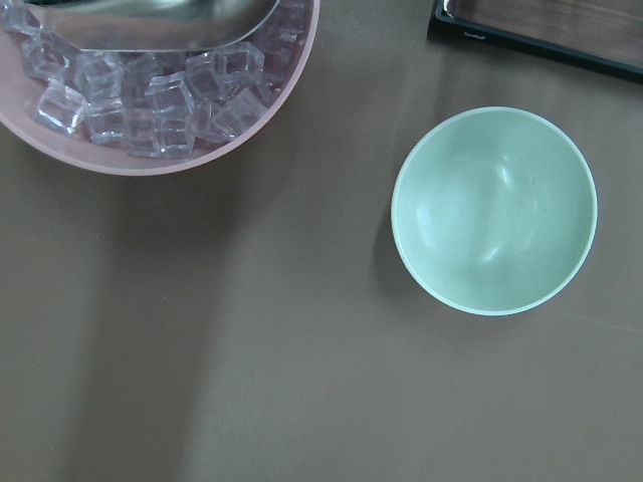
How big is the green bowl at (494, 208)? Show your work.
Actual span ≈ 13.6 cm
Edge pixels: (420, 285), (568, 138)
Span in pixels = √((568 − 420)² + (285 − 138)²) = 209 px
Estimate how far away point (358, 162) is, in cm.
35.3
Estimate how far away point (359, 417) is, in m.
0.362
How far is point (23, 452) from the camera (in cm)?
35.0
